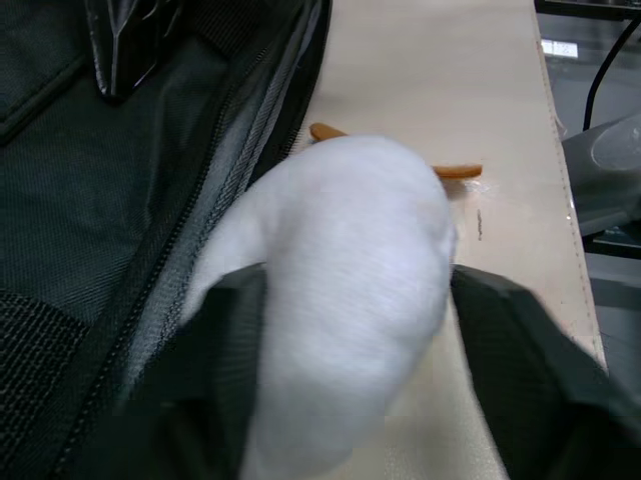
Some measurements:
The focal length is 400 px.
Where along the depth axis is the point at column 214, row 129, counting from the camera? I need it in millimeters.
~122 mm

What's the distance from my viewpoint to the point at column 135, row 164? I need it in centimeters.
~13 cm

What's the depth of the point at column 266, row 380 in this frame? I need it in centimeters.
~7 cm

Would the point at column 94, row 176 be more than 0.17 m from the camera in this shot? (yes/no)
No

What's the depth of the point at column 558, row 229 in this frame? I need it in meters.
~0.15 m

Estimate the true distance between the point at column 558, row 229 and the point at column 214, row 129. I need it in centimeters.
~13 cm

